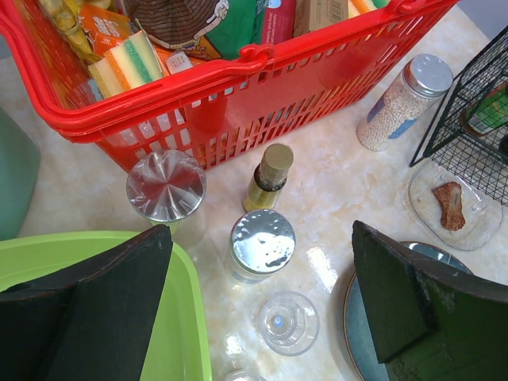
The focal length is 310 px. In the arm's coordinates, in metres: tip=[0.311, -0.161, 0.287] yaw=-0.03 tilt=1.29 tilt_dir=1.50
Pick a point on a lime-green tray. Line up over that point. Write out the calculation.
Lime-green tray: at (178, 353)
Where the gripper would land: (241, 275)
Gap right in the image ~ -0.061 m
Gap up in the image ~ -0.072 m
Image right, in the arm's axes = (cos(yaw), sin(yaw)) = (cos(-0.03), sin(-0.03)) = (1.000, -0.030)
Image up, in the arm's axes = (-sin(yaw), cos(yaw)) = (0.030, 1.000)
Move = gap right * image right + gap up * image up = -0.061 * (1.000, -0.030) + (-0.072) * (0.030, 1.000) = (-0.063, -0.070) m
Target = tip + move = (0.311, -0.161) + (-0.063, -0.070) = (0.248, -0.231) m
Length of the move = sqrt((-0.063)**2 + (-0.070)**2) = 0.094 m
Lined up before the move (within 0.02 m)? 0.094 >= 0.02, so no
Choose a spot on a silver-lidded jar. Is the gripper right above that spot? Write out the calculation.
Silver-lidded jar: at (262, 238)
Where the gripper would land: (241, 275)
Gap right in the image ~ 0.017 m
Gap up in the image ~ 0.029 m
Image right, in the arm's axes = (cos(yaw), sin(yaw)) = (cos(-0.03), sin(-0.03)) = (1.000, -0.030)
Image up, in the arm's axes = (-sin(yaw), cos(yaw)) = (0.030, 1.000)
Move = gap right * image right + gap up * image up = 0.017 * (1.000, -0.030) + 0.029 * (0.030, 1.000) = (0.018, 0.028) m
Target = tip + move = (0.311, -0.161) + (0.018, 0.028) = (0.329, -0.133) m
Length of the move = sqrt(0.018**2 + 0.028**2) = 0.033 m
Lined up (within 0.02 m)? 0.033 >= 0.02, so no
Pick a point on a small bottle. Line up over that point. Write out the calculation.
Small bottle: at (267, 184)
Where the gripper would land: (241, 275)
Gap right in the image ~ 0.026 m
Gap up in the image ~ 0.096 m
Image right, in the arm's axes = (cos(yaw), sin(yaw)) = (cos(-0.03), sin(-0.03)) = (1.000, -0.030)
Image up, in the arm's axes = (-sin(yaw), cos(yaw)) = (0.030, 1.000)
Move = gap right * image right + gap up * image up = 0.026 * (1.000, -0.030) + 0.096 * (0.030, 1.000) = (0.029, 0.095) m
Target = tip + move = (0.311, -0.161) + (0.029, 0.095) = (0.340, -0.066) m
Length of the move = sqrt(0.029**2 + 0.095**2) = 0.099 m
Lined up before the move (within 0.02 m)? 0.099 >= 0.02, so no
